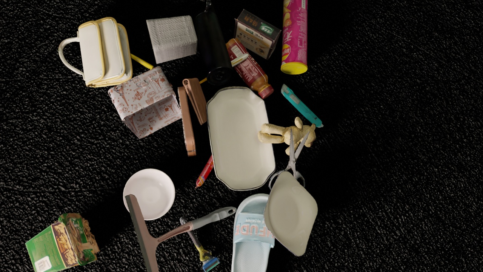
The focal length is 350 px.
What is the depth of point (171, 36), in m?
0.859
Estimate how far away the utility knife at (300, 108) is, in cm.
93.3
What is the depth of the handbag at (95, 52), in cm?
88.5
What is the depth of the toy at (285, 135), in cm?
87.6
